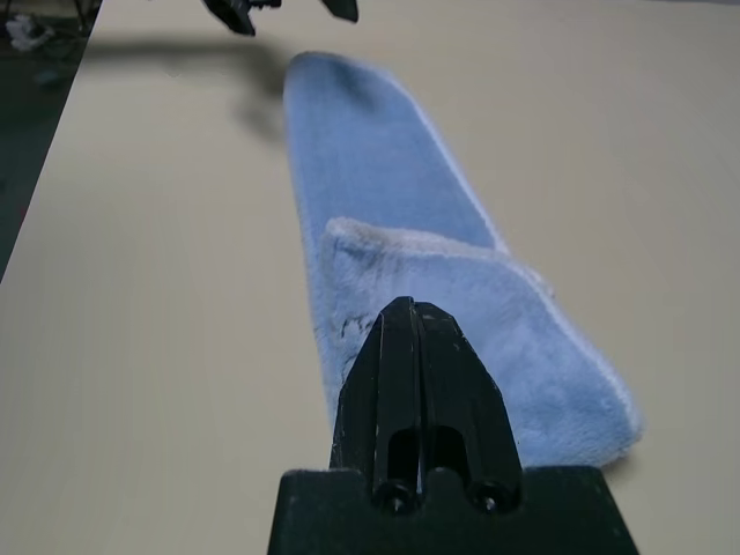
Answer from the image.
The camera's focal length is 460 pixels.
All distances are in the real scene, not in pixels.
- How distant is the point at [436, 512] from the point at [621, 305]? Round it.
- 0.24 metres
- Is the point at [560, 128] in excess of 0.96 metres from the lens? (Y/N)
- N
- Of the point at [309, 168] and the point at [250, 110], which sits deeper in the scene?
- the point at [250, 110]
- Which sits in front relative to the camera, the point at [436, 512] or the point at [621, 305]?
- the point at [436, 512]
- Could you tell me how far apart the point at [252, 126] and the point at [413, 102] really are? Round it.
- 0.14 metres
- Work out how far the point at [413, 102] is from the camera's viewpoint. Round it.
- 0.38 metres
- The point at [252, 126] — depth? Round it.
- 0.33 metres
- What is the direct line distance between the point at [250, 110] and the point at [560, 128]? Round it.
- 0.27 metres
